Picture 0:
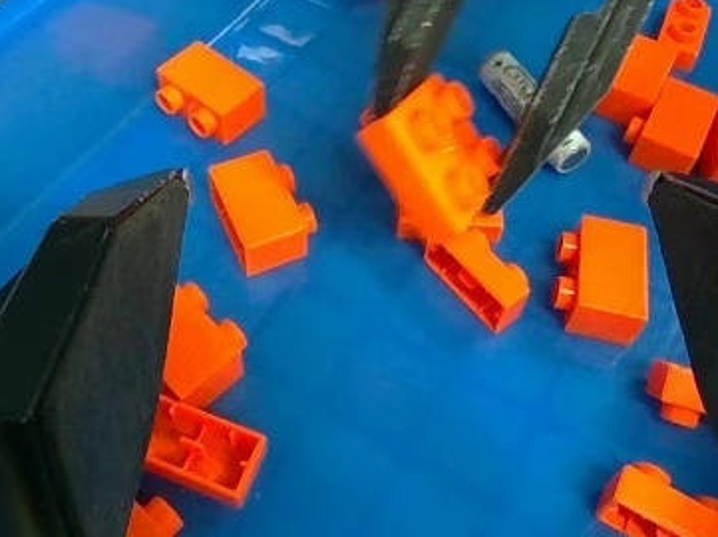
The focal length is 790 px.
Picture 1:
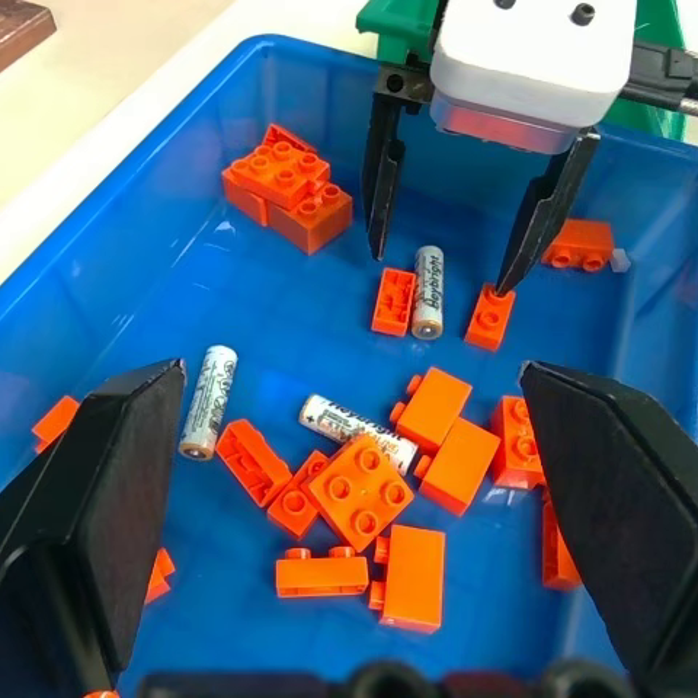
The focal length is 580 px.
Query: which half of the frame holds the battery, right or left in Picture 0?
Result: Right
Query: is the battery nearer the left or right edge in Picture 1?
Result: Left
